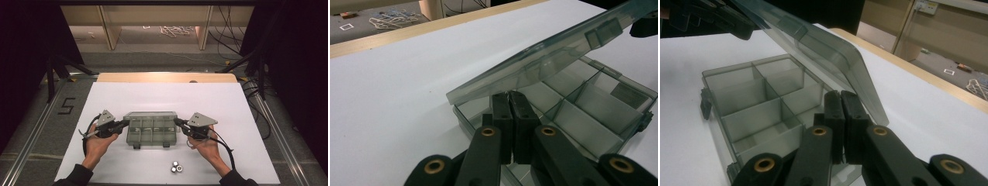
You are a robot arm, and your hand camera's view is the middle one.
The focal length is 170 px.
### Estimate the distance between the camera and the surface at <546, 19>. Roughly is fine. Reply in plain English.
As far as I can tell, the surface at <546, 19> is 0.44 m from the camera.

### How far from the camera would you say the surface at <632, 113> is? Roughly is fine. Reply in plain English.
The camera depth at the surface at <632, 113> is 0.18 m.

### For this image, determine the depth of the surface at <538, 13>. Roughly is fine. Reply in plain English.
Along the camera's viewing axis, the surface at <538, 13> is 0.46 m out.

### Looking at this photo, what's the depth of the surface at <409, 164>? Roughly is fine. Reply in plain English.
The depth of the surface at <409, 164> is 0.16 m.

### Which is further into the scene, the surface at <440, 11> or the surface at <336, 62>? Reply in plain English.
Checking the surface at <440, 11> against the surface at <336, 62>, the farther from the camera turns out to be the surface at <440, 11>.

